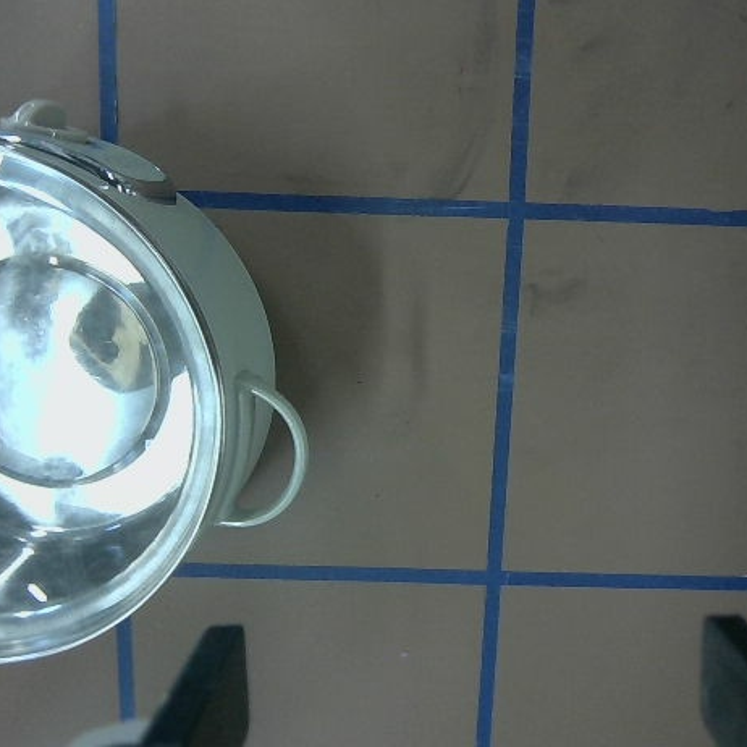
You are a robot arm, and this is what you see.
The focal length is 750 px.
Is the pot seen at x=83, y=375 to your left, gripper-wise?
Yes.
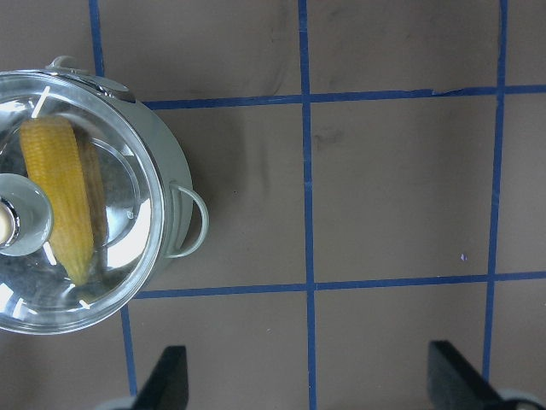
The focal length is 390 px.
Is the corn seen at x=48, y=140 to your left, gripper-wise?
Yes.
